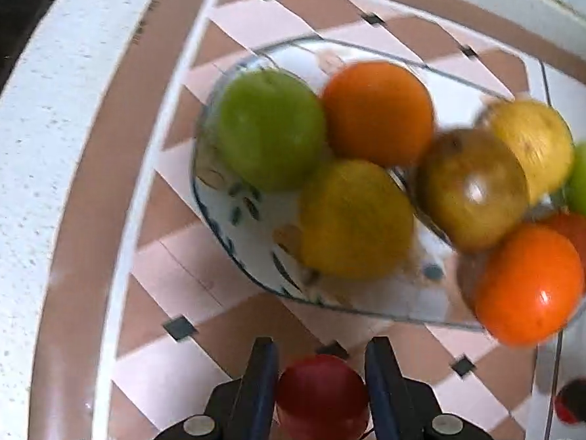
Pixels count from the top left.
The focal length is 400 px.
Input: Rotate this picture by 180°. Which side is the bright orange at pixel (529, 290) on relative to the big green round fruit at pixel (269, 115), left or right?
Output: left
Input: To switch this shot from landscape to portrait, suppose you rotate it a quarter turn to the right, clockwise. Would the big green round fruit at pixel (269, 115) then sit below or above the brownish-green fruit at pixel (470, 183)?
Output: above
